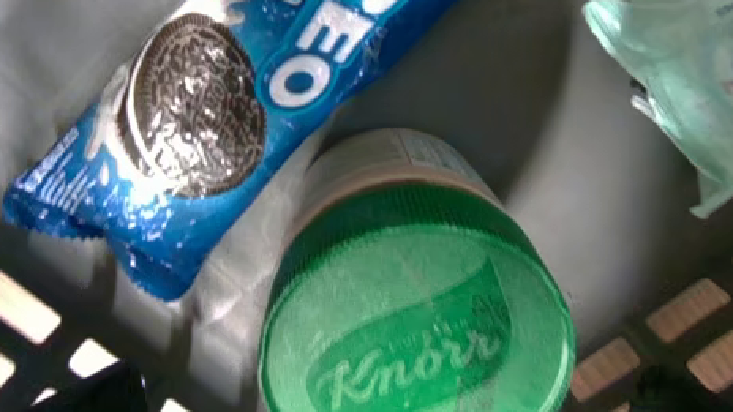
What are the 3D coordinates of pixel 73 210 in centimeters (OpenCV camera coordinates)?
(-8.6, 0.1, 15.3)

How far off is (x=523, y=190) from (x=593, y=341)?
6.5 cm

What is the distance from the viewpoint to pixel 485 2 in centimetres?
15.8

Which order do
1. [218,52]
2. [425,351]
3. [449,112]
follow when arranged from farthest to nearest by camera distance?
[449,112]
[218,52]
[425,351]

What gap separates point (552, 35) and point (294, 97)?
8.5 centimetres

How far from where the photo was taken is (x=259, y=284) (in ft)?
0.63

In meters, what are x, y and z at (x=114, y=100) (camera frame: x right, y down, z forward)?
(-0.068, -0.029, 0.142)

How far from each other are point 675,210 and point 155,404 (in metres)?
0.20

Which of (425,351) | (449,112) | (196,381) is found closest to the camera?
(425,351)

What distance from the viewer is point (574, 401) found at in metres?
0.18

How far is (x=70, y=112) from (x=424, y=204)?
129 mm

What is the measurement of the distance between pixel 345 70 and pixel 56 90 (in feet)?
0.31

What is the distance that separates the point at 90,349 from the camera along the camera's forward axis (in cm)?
17.4

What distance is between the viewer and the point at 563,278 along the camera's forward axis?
19.1 cm

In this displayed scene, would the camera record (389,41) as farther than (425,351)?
Yes

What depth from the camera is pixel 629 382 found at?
170mm

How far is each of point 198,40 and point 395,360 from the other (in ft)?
0.31

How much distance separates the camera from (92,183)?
0.483 ft

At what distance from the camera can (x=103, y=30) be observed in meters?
0.16

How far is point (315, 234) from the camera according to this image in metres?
0.11

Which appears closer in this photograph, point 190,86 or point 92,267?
point 190,86

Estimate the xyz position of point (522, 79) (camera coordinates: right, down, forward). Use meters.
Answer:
(0.051, -0.041, 0.167)

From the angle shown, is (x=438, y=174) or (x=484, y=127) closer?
(x=438, y=174)
